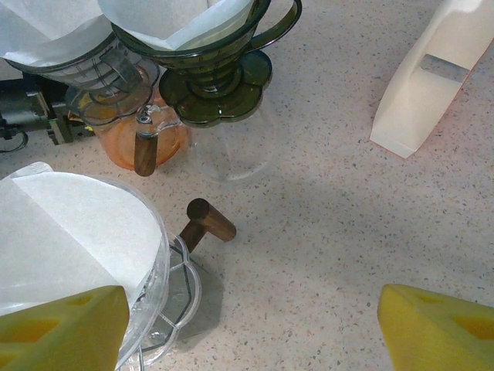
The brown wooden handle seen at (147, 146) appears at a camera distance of 30.0 centimeters.
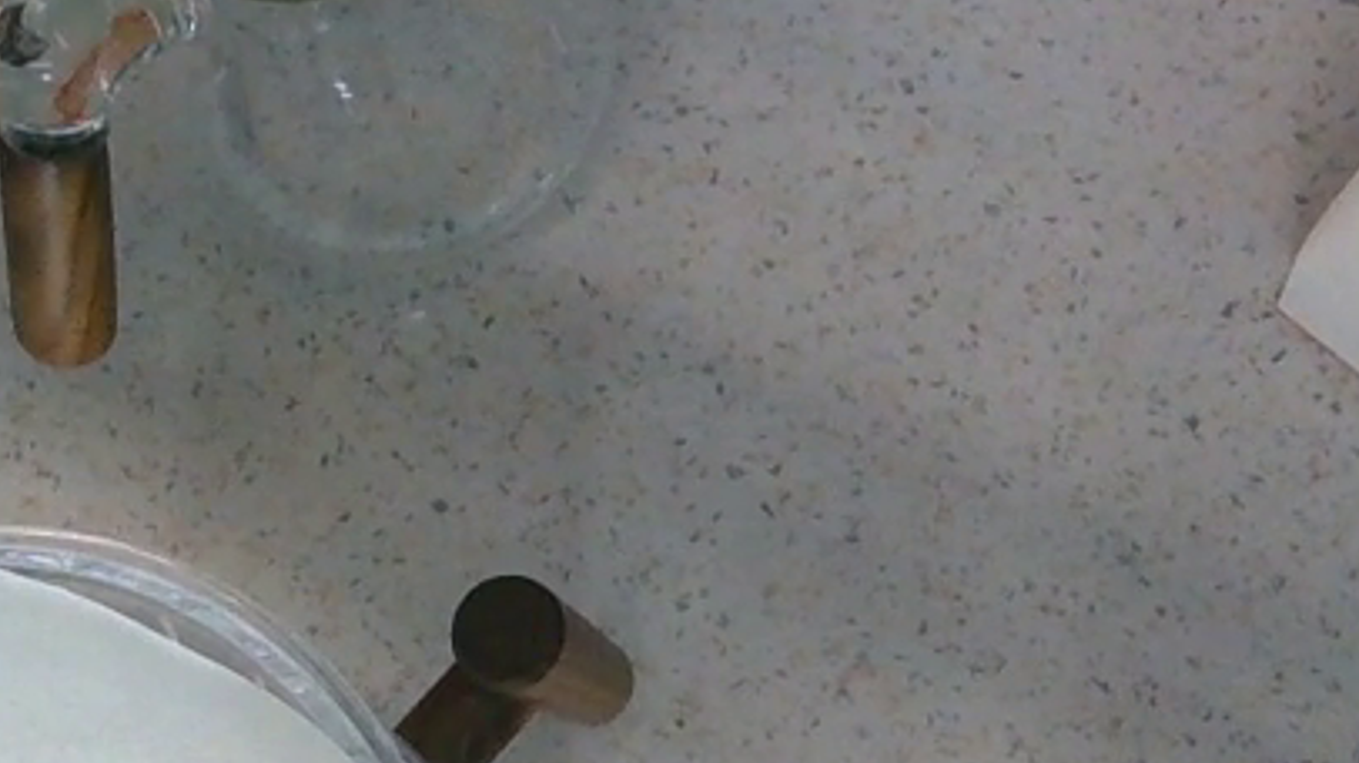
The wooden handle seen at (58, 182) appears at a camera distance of 25.1 centimeters.
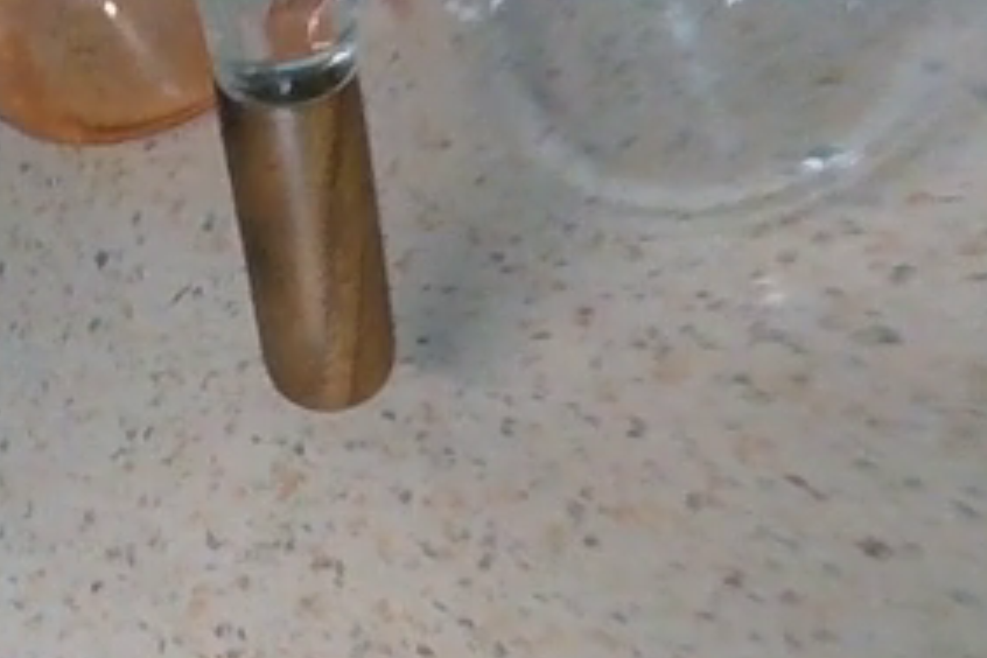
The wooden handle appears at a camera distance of 19.0 centimeters.
